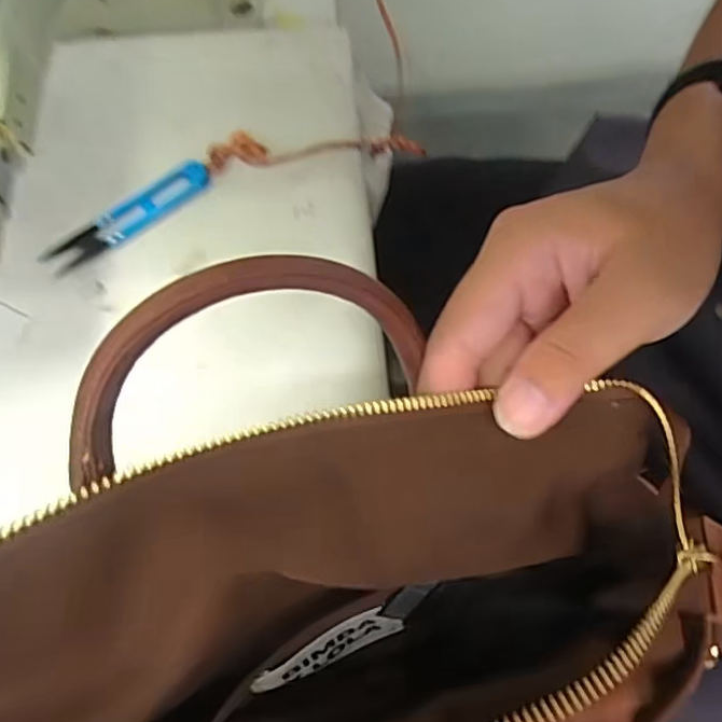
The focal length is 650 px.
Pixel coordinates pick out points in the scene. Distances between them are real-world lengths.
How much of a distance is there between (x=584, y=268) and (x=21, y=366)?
1.032 ft

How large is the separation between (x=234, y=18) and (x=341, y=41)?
0.251 ft

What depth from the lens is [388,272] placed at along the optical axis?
576mm

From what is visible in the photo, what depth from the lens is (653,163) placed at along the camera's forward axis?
0.241m

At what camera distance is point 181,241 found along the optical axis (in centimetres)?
40.7

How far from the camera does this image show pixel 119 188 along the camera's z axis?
1.468 ft

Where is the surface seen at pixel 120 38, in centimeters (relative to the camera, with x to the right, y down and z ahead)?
(-15.1, -21.2, 46.6)

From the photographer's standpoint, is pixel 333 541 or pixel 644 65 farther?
pixel 644 65

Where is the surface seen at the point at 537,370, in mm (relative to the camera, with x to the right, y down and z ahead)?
(58, 3, 204)

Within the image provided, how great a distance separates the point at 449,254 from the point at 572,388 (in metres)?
0.385

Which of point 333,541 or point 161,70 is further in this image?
point 161,70

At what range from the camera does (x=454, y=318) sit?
0.215 m

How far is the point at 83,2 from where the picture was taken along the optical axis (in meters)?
0.453

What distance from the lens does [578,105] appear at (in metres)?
0.741

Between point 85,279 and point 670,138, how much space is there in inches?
12.80

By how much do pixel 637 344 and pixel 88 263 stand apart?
0.324 m

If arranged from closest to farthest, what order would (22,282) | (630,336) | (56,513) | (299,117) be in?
(56,513), (630,336), (22,282), (299,117)

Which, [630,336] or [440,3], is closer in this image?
[630,336]

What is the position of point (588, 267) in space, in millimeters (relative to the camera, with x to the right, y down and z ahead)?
(79, -32, 212)

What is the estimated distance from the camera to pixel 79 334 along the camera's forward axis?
39.5cm

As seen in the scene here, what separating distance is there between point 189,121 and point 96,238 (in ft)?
0.314

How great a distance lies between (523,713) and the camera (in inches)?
6.14

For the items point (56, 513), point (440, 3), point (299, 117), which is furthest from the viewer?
point (440, 3)
